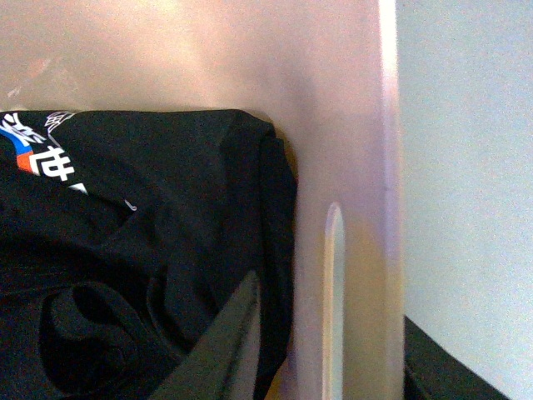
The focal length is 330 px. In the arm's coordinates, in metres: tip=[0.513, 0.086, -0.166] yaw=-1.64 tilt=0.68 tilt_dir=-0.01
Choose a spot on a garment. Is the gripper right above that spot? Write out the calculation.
Garment: at (158, 207)
Spot straight below the gripper: (286, 268)
Gap right in the image ≈ -0.083 m
Gap up in the image ≈ 0.035 m
Image right, in the arm's axes = (cos(yaw), sin(yaw)) = (cos(-1.64), sin(-1.64)) = (-0.069, -0.998)
Image up, in the arm's axes = (-sin(yaw), cos(yaw)) = (0.998, -0.069)
Move = gap right × image right + gap up × image up = -0.083 × (-0.069, -0.998) + 0.035 × (0.998, -0.069) = (0.041, 0.080) m
New position = tip + move = (0.513, 0.086) + (0.041, 0.080) = (0.554, 0.166) m
Distance to move = √(0.041² + 0.080²) = 0.090 m
Lined up (within 0.02 m)? 0.090 ≥ 0.02, so no
